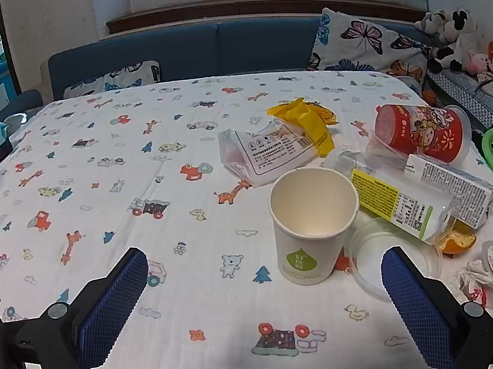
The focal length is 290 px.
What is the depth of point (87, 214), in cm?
31.5
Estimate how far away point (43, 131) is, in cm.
52.0
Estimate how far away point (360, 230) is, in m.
0.282
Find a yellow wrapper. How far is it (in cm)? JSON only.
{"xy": [298, 113], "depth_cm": 36.3}
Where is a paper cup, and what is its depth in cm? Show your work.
Location: (313, 204)
Endpoints: (282, 274), (328, 169)
Apparent size = √((328 − 282)² + (274 − 169)²) = 115 px
Real size ≈ 9.7 cm
Depth = focal length × real size ÷ apparent size = 290 × 9.7 ÷ 115 = 24.5 cm
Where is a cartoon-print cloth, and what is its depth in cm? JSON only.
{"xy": [227, 361], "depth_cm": 18.3}
